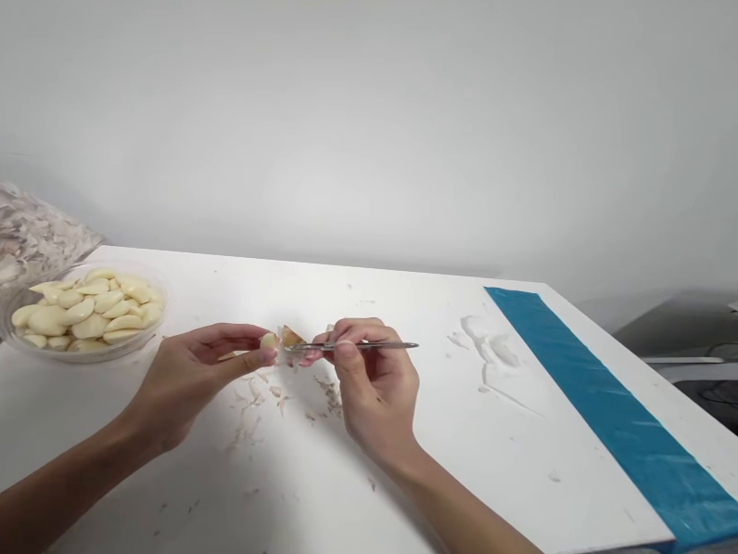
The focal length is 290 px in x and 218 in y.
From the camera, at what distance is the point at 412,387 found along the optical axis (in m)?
0.223

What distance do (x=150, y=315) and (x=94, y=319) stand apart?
0.044 m

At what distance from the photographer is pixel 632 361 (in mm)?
606

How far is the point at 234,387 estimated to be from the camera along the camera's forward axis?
277 mm

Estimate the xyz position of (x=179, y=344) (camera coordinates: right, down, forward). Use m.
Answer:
(-0.138, 0.069, 0.195)

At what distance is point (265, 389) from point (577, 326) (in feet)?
1.835

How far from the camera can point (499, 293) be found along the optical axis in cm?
62.2

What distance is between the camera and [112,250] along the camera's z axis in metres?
0.326

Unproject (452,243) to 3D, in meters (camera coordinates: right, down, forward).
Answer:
(0.237, -0.139, 0.992)

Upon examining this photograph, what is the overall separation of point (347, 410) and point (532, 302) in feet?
1.728

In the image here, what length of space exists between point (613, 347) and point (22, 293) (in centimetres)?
81.3

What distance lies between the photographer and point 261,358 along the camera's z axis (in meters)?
0.215

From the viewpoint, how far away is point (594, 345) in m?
0.604

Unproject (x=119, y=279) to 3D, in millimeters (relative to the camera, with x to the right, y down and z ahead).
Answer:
(-251, 7, 244)

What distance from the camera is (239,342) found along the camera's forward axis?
0.775 ft

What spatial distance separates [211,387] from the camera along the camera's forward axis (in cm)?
18.2
